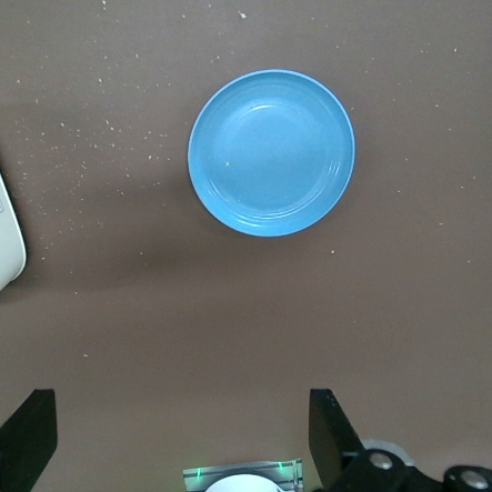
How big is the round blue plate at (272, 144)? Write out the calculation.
Actual span ≈ 19.6 cm
Edge pixels: (271, 70), (271, 236)
Apparent span = 236 − 70 = 166 px
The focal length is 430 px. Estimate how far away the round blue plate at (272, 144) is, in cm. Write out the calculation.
Depth = focal length × actual span ÷ apparent span = 430 × 19.6 ÷ 166 = 50.8 cm
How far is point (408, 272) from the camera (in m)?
0.588
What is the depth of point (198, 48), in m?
0.490
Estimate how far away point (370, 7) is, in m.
0.479
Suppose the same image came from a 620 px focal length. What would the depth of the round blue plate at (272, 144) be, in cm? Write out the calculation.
Depth = focal length × actual span ÷ apparent span = 620 × 19.6 ÷ 166 = 73.2 cm
